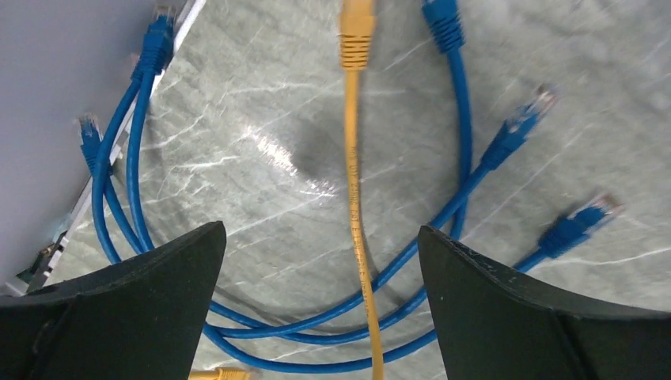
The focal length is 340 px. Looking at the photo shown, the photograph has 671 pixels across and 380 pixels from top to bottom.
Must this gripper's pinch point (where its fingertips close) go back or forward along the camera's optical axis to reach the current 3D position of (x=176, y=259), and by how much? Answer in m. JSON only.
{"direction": "back", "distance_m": 0.045}

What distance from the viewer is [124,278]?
8.4 centimetres

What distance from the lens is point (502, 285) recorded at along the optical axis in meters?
0.083

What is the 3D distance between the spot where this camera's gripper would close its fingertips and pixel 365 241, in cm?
6.6

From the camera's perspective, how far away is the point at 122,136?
21.1 cm

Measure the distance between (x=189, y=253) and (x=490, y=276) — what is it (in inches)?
3.64

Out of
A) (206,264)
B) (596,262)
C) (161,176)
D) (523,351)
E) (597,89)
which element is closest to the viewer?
(523,351)

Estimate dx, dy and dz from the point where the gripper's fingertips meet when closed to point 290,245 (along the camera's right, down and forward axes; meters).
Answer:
(-0.022, 0.016, 0.070)

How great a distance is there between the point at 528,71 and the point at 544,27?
0.064 ft

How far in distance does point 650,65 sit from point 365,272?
17.3cm

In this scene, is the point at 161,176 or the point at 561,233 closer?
the point at 561,233

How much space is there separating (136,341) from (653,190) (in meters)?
0.233

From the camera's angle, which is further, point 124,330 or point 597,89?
point 597,89

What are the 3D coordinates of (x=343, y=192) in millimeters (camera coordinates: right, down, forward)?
(5, 0, 201)

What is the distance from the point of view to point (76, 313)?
0.211 ft

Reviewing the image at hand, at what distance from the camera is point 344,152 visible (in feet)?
0.630

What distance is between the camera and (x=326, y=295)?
0.229 metres

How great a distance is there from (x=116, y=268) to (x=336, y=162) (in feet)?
0.411

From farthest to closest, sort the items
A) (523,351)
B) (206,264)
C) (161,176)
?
(161,176) → (206,264) → (523,351)

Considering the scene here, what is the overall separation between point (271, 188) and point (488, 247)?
0.436ft

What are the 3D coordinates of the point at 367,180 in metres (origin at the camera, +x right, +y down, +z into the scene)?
(0.019, -0.007, 0.196)

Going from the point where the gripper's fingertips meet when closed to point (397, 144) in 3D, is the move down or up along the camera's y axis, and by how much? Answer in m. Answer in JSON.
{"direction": "up", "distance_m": 0.043}

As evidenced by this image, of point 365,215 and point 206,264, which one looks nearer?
point 206,264

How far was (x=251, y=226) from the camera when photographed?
22.0cm

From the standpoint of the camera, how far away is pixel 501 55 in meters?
0.162

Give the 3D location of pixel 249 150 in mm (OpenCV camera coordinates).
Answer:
(-50, -25, 201)

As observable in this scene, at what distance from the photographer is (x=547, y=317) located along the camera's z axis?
6.0cm
